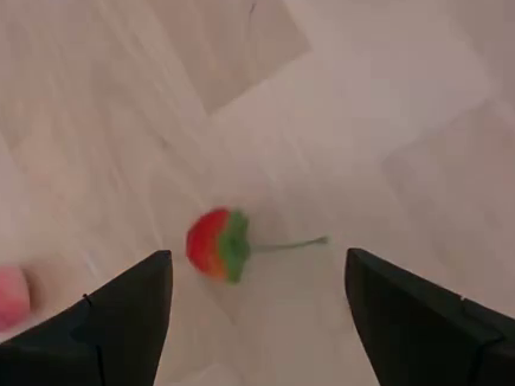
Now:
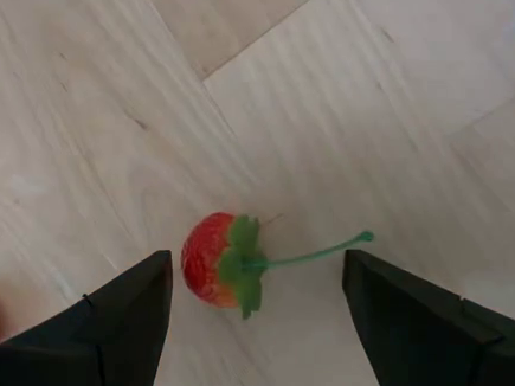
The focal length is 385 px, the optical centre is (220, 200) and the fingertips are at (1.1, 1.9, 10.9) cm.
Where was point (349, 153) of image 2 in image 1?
[314, 172]
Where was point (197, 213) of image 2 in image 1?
[201, 210]
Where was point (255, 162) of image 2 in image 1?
[246, 176]
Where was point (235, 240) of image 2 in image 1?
[229, 229]
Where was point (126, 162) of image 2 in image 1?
[148, 171]
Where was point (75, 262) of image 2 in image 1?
[101, 247]
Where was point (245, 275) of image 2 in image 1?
[235, 255]
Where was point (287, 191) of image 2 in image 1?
[270, 196]
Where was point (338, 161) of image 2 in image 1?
[306, 179]
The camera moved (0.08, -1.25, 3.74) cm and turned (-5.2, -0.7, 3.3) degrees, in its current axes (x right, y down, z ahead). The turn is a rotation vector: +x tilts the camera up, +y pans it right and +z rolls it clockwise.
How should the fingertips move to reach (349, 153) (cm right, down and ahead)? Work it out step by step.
In image 1: (314, 172)
Lens distortion: small
Without the rotation = (314, 172) rotated by (5.2, 0.7, -3.3) degrees = (317, 131)
Parallax in x = 317 - 349 = -32 px
Pixels from centre = 317 - 220 = 97 px
Depth = (focal length × move right - pixels from centre × move ahead) / parallax = (385 × 0.08 - 97 × 3.74) / (-32) = (30.8 - 362.78) / (-32) = -331.98 / (-32) = 10.4 cm
Right of the camera = (x - centre x) × depth / focal length = (349 - 220) × 10.4 / 385 = 3.5 cm
Down from the camera = (y - centre y) × depth / focal length = (153 - 200) × 10.4 / 385 = -1.3 cm
Offset = (right, down, depth) - fingertips = (3.5, -1.3, 10.4) - (1.1, 1.9, 10.9) = (2.4, -3.2, -0.5) cm
If I closed now, would that point be between the fingertips? no
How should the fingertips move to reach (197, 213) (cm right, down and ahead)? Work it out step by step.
In image 1: (201, 210)
Lens distortion: small
Without the rotation = (201, 210) rotated by (5.2, 0.7, -3.3) degrees = (205, 176)
Parallax in y = 176 - 213 = -37 px
Pixels from centre = 176 - 200 = -24 px
Depth = (focal length × move down - pixels from centre × move ahead) / parallax = (385 × (-1.25) - (-24) × 3.74) / (-37) = (-481.25 - (-89.76)) / (-37) = -391.49 / (-37) = 10.6 cm
Right of the camera = (x - centre x) × depth / focal length = (197 - 220) × 10.6 / 385 = -0.6 cm
Down from the camera = (y - centre y) × depth / focal length = (213 - 200) × 10.6 / 385 = 0.4 cm
Offset = (right, down, depth) - fingertips = (-0.6, 0.4, 10.6) - (1.1, 1.9, 10.9) = (-1.7, -1.5, -0.3) cm
If I closed now, would that point be between the fingertips? maybe
